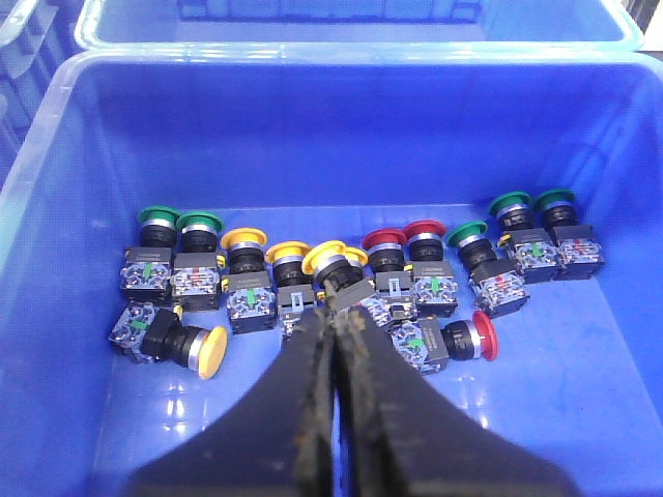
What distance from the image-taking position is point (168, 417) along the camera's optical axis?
0.353 meters

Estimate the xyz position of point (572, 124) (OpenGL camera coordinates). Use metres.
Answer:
(0.195, 0.082, -0.415)

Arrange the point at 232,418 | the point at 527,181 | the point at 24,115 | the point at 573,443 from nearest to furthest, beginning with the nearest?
the point at 232,418 → the point at 573,443 → the point at 24,115 → the point at 527,181

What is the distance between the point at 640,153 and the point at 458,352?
203 millimetres

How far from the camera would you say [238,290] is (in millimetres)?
387

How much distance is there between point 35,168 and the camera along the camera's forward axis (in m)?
0.279

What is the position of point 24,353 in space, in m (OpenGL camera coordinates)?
(-0.154, -0.064, -0.256)

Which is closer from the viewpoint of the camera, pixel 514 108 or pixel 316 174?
pixel 514 108

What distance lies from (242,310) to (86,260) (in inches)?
4.39

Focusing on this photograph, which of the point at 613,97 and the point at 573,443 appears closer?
the point at 573,443

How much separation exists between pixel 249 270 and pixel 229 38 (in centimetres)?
36.0

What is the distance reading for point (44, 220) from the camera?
0.923ft

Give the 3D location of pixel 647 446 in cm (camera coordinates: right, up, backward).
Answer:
(22.2, -15.6, -35.9)

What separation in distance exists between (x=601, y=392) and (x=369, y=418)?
37.8 centimetres

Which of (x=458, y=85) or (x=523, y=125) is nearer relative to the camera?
(x=458, y=85)

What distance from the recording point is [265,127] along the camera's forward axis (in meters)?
0.391

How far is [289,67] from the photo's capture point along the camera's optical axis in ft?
1.154

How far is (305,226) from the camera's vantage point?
0.459m

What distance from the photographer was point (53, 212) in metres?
0.292

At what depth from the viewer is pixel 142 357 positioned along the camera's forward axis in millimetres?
363

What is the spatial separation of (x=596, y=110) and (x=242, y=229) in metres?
0.296

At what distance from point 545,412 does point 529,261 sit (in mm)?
117

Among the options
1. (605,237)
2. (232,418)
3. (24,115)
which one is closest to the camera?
(232,418)
